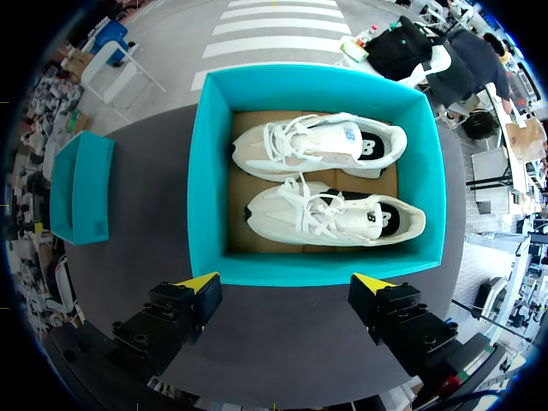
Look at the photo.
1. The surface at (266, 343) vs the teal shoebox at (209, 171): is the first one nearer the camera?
No.
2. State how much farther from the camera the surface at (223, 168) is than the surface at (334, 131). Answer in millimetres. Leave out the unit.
60
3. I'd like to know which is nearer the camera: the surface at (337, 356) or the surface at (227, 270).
surface at (227, 270)
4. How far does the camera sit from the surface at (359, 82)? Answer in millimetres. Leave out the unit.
217
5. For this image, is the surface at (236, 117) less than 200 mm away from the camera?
No.
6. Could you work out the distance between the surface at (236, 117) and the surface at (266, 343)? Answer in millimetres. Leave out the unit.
511
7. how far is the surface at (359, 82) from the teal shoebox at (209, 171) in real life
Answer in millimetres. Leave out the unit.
273
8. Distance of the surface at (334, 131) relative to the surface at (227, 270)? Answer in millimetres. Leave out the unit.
250
